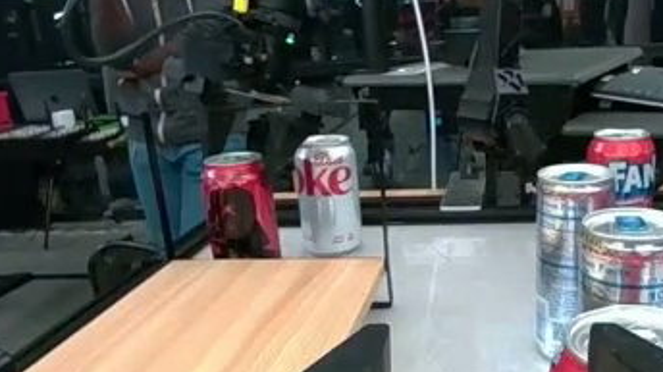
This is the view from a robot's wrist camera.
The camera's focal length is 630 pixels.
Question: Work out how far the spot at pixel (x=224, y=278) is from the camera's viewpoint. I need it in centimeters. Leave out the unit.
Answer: 51.9

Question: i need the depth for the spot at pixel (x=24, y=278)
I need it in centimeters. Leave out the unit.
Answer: 331.1

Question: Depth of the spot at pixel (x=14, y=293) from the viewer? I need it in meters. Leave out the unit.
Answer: 3.186

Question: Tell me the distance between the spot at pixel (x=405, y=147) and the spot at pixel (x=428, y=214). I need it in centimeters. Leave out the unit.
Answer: 47.1

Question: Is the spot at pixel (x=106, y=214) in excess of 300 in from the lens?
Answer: no

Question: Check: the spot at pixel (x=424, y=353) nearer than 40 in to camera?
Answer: yes

